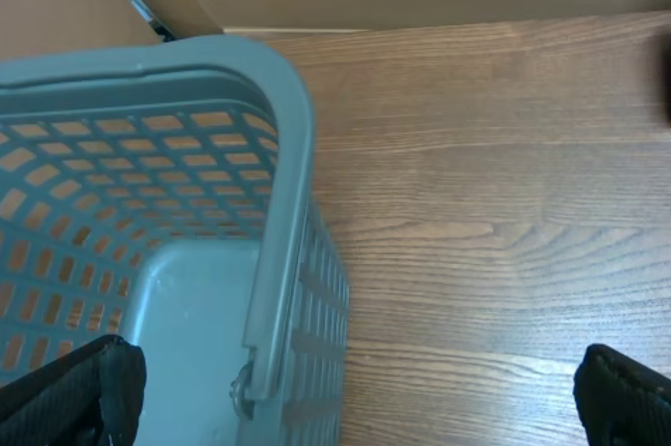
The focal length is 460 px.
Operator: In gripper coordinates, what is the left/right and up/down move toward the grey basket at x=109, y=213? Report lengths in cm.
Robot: It's 22.5 centimetres left and 12.2 centimetres down in the gripper's frame.
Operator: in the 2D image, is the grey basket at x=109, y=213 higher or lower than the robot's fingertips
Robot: In the 2D image, the grey basket at x=109, y=213 appears higher than the robot's fingertips.
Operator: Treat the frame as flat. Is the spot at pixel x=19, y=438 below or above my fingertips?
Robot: In the frame, the spot at pixel x=19, y=438 is below the fingertips.
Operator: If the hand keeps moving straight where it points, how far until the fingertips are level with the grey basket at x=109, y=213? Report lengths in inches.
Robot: 11.8 inches or so.
